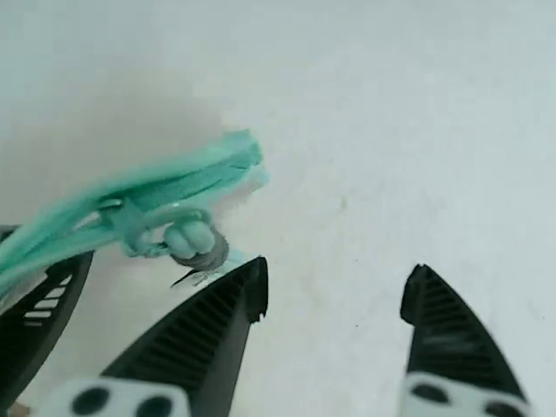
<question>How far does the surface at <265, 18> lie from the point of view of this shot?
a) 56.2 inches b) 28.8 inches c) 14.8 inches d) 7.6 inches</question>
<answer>c</answer>
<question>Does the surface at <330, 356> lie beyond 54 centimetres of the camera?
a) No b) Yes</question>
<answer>a</answer>
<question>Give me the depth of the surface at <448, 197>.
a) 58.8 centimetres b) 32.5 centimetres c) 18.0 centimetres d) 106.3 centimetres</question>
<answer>b</answer>
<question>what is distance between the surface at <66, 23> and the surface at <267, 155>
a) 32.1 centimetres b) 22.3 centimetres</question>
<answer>b</answer>
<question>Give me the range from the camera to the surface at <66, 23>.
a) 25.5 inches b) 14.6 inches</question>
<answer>b</answer>
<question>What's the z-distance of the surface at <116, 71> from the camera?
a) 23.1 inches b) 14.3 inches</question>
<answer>b</answer>
